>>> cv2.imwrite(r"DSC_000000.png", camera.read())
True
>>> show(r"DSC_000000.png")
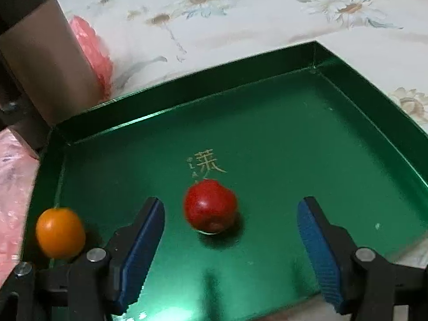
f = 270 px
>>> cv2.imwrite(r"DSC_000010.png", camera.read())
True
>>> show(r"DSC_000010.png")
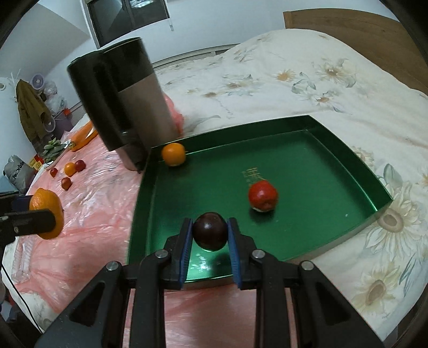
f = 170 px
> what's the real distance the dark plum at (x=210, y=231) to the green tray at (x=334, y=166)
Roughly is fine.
About 21 centimetres
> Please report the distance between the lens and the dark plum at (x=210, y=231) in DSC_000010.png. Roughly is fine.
About 11 centimetres
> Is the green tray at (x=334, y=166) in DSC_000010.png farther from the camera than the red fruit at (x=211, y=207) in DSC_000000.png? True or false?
True
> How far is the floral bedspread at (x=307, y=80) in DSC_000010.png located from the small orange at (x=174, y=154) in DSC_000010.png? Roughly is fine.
About 49 centimetres
